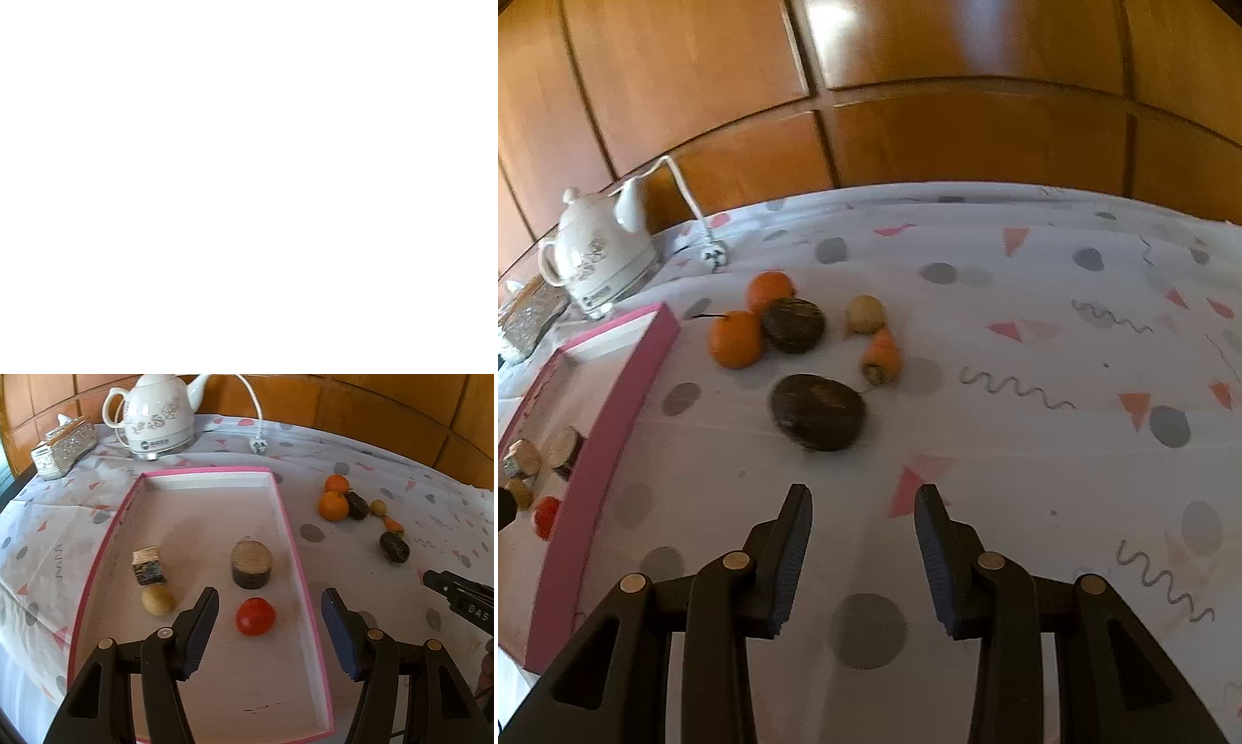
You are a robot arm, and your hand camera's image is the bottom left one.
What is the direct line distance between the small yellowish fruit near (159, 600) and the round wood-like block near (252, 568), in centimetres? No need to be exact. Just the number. 8
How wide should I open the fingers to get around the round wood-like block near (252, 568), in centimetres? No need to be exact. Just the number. 3
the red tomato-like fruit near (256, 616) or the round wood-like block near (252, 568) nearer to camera red tomato-like fruit
